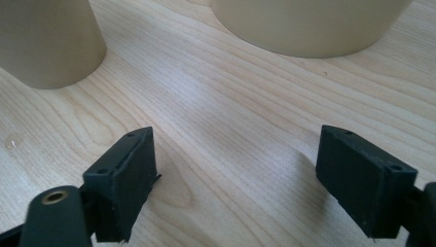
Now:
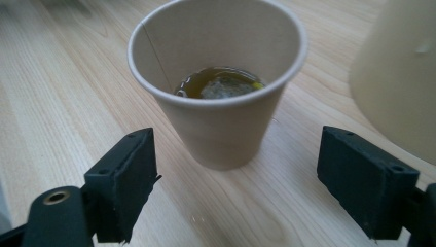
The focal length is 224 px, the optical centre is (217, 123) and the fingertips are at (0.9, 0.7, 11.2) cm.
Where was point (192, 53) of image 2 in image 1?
out of view
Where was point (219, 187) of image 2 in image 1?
[48, 105]
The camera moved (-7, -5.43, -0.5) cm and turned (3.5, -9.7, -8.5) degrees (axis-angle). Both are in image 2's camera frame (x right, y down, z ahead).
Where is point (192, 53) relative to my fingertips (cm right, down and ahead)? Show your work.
In image 1: out of view, so can't triangulate
Depth: about 13.1 cm
Right of the camera = (x - centre x) * depth / focal length = (192 - 217) * 13.1 / 224 = -1.5 cm
Down from the camera = (y - centre y) * depth / focal length = (53 - 123) * 13.1 / 224 = -4.1 cm
Offset = (right, down, depth) - fingertips = (-1.5, -4.1, 13.1) - (0.9, 0.7, 11.2) = (-2.4, -4.8, 1.9) cm
Would the fingertips close on that exact spot? no
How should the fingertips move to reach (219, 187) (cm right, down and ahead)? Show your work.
In image 1: (48, 105)
Lens distortion: small
With the camera's turn undone = (48, 105) rotated by (-3.5, 9.7, 8.5) degrees = (105, 100)
Parallax in x = 105 - 219 = -114 px
Pixels from centre = 105 - 217 = -112 px
Depth = (focal length * move right - pixels from centre * move ahead) / parallax = (224 * (-7) - (-112) * (-0.5)) / (-114) = (-1568 - 56) / (-114) = -1624 / (-114) = 14.2 cm
Right of the camera = (x - centre x) * depth / focal length = (219 - 217) * 14.2 / 224 = 0.1 cm
Down from the camera = (y - centre y) * depth / focal length = (187 - 123) * 14.2 / 224 = 4.1 cm
Offset = (right, down, depth) - fingertips = (0.1, 4.1, 14.2) - (0.9, 0.7, 11.2) = (-0.8, 3.4, 3.0) cm
Would the fingertips close on that exact spot? no
